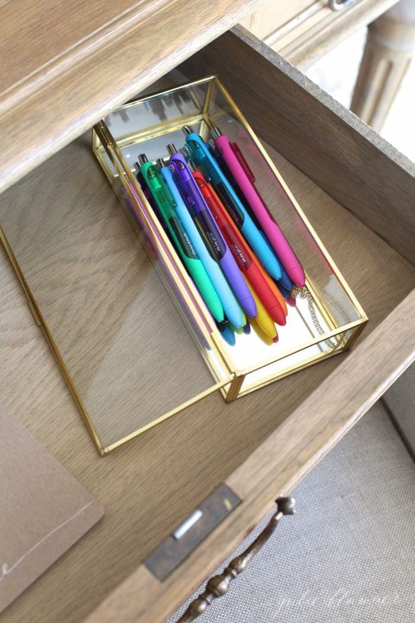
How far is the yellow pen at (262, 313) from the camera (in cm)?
47.4
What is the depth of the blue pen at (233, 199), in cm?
51.8
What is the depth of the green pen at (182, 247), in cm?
48.5
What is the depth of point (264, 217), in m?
0.521
